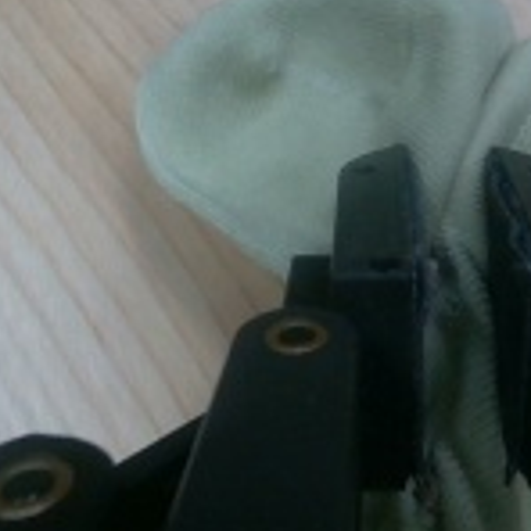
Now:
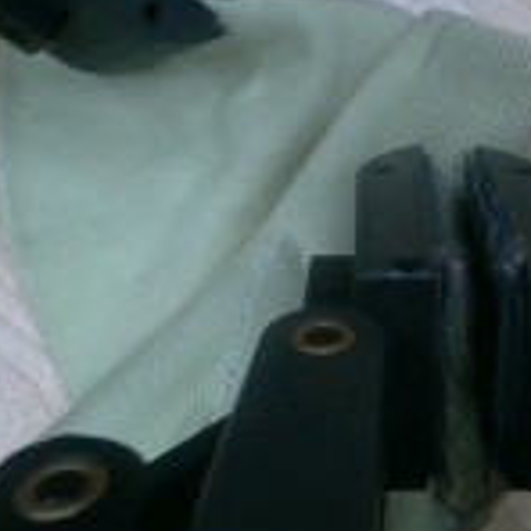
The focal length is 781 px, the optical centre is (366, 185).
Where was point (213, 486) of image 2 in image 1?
on the gripper
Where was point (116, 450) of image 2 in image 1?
on the gripper
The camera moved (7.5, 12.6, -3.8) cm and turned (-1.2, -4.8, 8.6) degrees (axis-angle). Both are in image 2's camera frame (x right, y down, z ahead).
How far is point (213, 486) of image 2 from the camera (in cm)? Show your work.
Match in image 1: it moves with the camera, so can't triangulate
Estimated depth: about 5.3 cm
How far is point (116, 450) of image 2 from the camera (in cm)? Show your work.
Match in image 1: it moves with the camera, so can't triangulate
Estimated depth: about 5.9 cm
